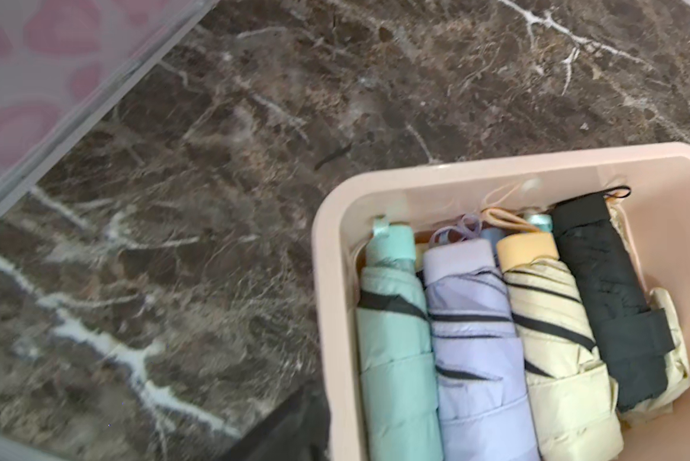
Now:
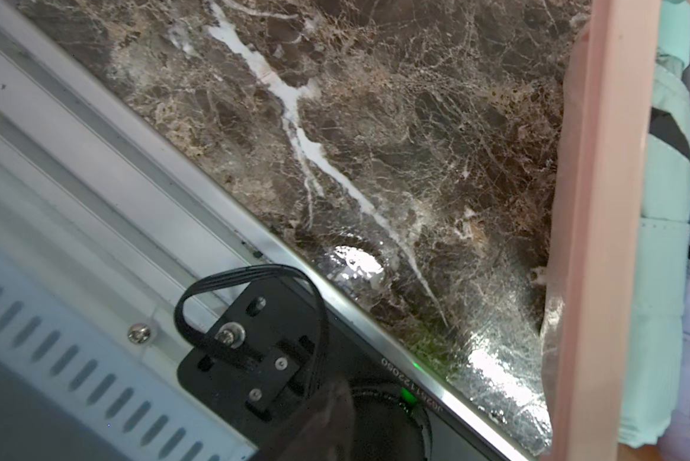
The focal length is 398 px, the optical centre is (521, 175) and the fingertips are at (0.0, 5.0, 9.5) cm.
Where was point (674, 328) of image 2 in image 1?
[426, 421]
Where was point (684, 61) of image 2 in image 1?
[410, 257]
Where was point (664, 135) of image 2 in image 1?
[398, 308]
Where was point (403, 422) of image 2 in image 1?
out of view
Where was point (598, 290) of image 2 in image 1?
[337, 431]
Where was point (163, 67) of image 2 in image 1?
[8, 375]
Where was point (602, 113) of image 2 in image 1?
[319, 332]
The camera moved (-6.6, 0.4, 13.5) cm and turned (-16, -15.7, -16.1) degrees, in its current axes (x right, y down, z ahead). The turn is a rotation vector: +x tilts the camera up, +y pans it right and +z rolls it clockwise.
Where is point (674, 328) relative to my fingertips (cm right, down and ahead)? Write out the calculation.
Same point in image 1: (426, 421)
Lens distortion: small
Without the rotation = (426, 421) rotated by (16, 15.7, 16.1) degrees = (500, 266)
Parallax in x = 500 - 674 = -174 px
Pixels from centre = 500 - 521 = -21 px
Depth = (focal length × move right - pixels from centre × move ahead) / parallax = (398 × (-6.6) - (-21) × 13.5) / (-174) = (-2626.8 - (-283.5)) / (-174) = -2343.3 / (-174) = 13.5 cm
Right of the camera ≈ 5.2 cm
Down from the camera ≈ 4.9 cm
From the fingertips = (right, down, depth) - fingertips = (5.2, 4.9, 13.5) - (0.0, 5.0, 9.5) = (5.2, -0.1, 4.0) cm
Between the fingers? no
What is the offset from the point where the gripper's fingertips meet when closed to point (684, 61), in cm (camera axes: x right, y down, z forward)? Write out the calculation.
Same point in image 1: (410, 257)
Lens distortion: small
Without the rotation = (410, 257) rotated by (16, 15.7, 16.1) degrees = (520, 127)
Parallax in x = 520 - 684 = -164 px
Pixels from centre = 520 - 521 = -1 px
Depth = (focal length × move right - pixels from centre × move ahead) / parallax = (398 × (-6.6) - (-1) × 13.5) / (-164) = (-2626.8 - (-13.5)) / (-164) = -2613.3 / (-164) = 15.9 cm
Right of the camera ≈ 6.6 cm
Down from the camera ≈ -4.3 cm
From the fingertips = (right, down, depth) - fingertips = (6.6, -4.3, 15.9) - (0.0, 5.0, 9.5) = (6.6, -9.3, 6.4) cm
Between the fingers? no
